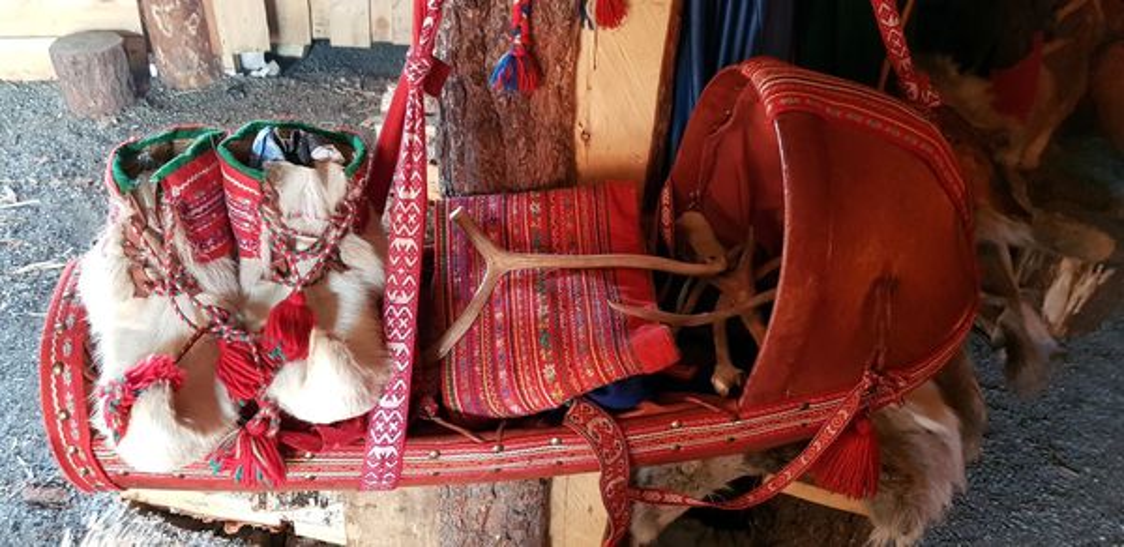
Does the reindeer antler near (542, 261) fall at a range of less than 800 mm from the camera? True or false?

false

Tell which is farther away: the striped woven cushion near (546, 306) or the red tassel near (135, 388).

striped woven cushion

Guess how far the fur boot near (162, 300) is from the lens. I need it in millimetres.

1034

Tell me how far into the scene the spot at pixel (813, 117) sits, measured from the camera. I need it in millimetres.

1023

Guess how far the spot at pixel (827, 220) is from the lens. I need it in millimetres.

1012

